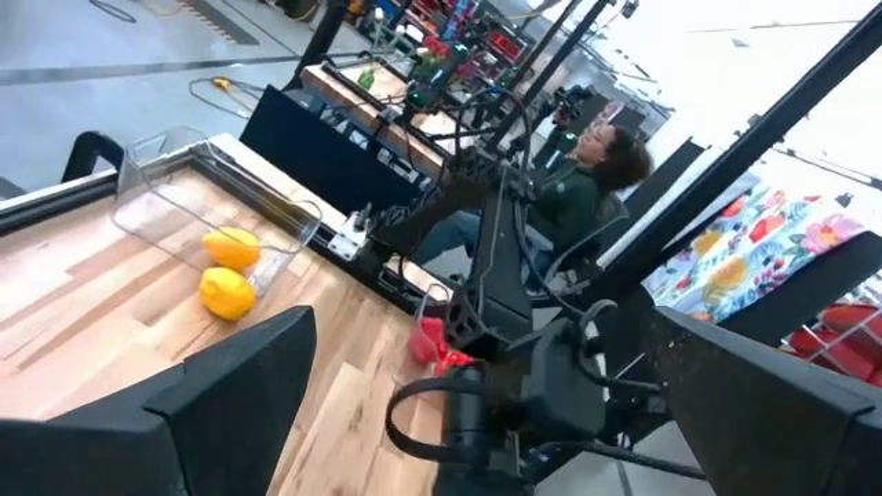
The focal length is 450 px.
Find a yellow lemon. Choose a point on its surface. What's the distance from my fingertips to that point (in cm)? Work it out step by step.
Where the fingertips would meet: pixel (485, 329), depth ≈ 11.0 cm
Yellow lemon: pixel (228, 295), depth ≈ 57.9 cm
Forward = object depth − fingertip depth = 57.9 − 11.0 = 46.9 cm
Right of the fingertips ≈ -29.1 cm
Down from the fingertips ≈ 3.8 cm
Straight-line distance = √(forward² + right² + down²) = √(46.9² + (-29.1)² + 3.8²) = 55.3 cm
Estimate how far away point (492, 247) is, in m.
0.445
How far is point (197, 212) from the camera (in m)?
0.714
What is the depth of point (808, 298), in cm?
237.8
